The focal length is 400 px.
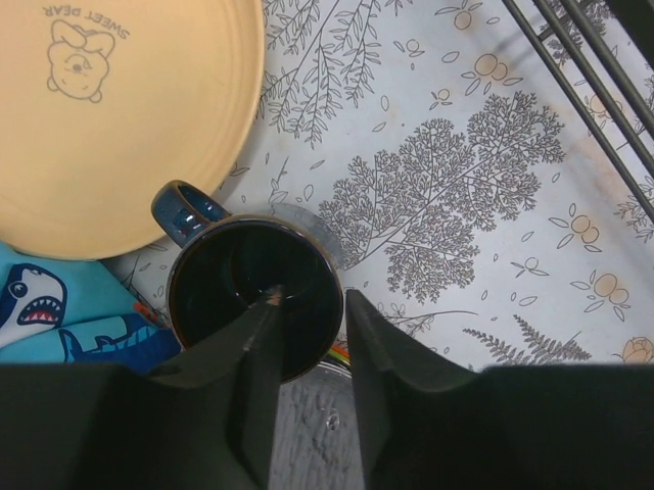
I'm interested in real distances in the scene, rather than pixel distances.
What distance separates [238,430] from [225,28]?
19.2 centimetres

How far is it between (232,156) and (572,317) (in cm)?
19.8

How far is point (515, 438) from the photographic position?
30 millimetres

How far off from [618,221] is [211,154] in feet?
0.70

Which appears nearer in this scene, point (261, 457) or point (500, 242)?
point (261, 457)

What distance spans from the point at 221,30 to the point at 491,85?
13.6cm

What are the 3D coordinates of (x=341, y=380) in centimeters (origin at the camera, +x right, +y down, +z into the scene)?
(1.1, 6.3, 19.1)

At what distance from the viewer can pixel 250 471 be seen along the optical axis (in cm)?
7.7

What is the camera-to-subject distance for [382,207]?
0.695 feet

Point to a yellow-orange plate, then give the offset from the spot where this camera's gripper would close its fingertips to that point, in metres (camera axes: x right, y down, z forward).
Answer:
(112, 112), offset (-0.106, -0.089, 0.057)

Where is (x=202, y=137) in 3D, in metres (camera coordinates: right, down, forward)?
(-0.059, -0.057, 0.203)

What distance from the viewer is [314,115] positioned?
0.676 feet

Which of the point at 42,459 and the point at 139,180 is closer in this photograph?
the point at 42,459

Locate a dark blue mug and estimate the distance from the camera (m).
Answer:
[209,291], 0.166 m

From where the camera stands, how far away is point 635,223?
206 millimetres

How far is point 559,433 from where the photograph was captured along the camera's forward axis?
3.0 centimetres

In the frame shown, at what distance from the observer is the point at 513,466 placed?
30 millimetres

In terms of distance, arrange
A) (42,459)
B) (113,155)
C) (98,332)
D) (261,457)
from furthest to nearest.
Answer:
(113,155), (98,332), (261,457), (42,459)

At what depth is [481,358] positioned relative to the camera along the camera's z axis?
22.3 centimetres
